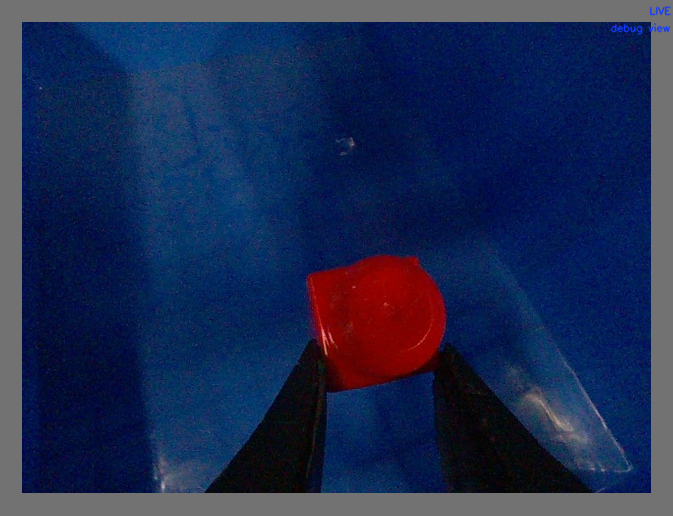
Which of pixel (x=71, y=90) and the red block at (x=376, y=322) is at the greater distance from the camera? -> pixel (x=71, y=90)
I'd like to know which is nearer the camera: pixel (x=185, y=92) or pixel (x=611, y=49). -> pixel (x=611, y=49)
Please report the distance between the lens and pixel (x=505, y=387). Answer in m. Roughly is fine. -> 0.24 m
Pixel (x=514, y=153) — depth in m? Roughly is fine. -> 0.25 m
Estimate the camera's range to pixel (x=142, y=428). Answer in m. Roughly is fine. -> 0.22 m
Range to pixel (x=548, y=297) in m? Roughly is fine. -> 0.25 m
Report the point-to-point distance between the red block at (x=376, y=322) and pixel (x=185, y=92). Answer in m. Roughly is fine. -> 0.34 m
